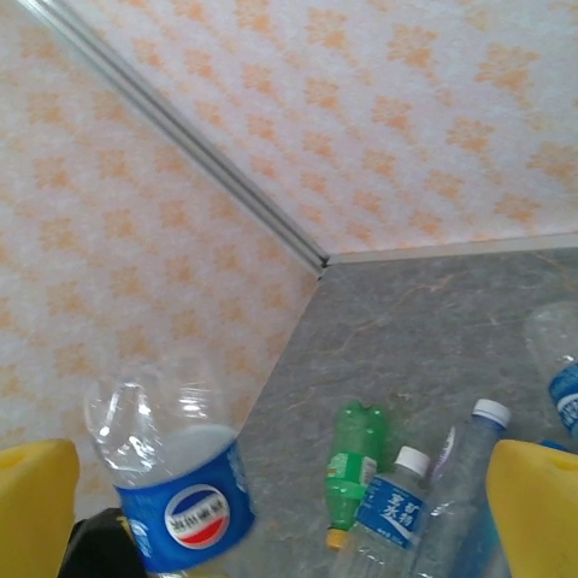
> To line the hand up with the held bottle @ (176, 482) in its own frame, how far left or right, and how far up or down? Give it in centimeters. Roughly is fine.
Shift 5 centimeters to the left and 9 centimeters down.
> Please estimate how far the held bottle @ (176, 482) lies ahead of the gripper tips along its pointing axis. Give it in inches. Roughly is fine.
3 inches.
